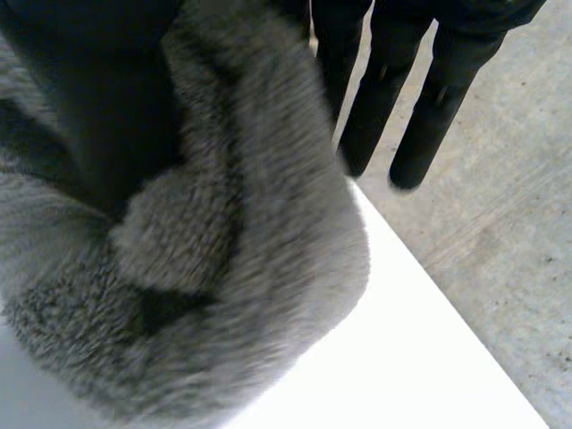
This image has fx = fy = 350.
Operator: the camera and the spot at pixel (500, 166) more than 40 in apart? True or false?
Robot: false
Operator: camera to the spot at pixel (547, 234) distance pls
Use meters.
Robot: The estimated depth of the spot at pixel (547, 234) from the camera is 0.517 m.
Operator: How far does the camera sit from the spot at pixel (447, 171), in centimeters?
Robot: The spot at pixel (447, 171) lies at roughly 62.0 cm from the camera.
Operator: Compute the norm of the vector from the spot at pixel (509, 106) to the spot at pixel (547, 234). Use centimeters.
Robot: The vector from the spot at pixel (509, 106) to the spot at pixel (547, 234) has a length of 21.8 cm.
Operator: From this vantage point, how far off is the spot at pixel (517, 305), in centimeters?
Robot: Looking through the camera, the spot at pixel (517, 305) is about 52.2 cm away.
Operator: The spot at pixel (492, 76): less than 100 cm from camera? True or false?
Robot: true
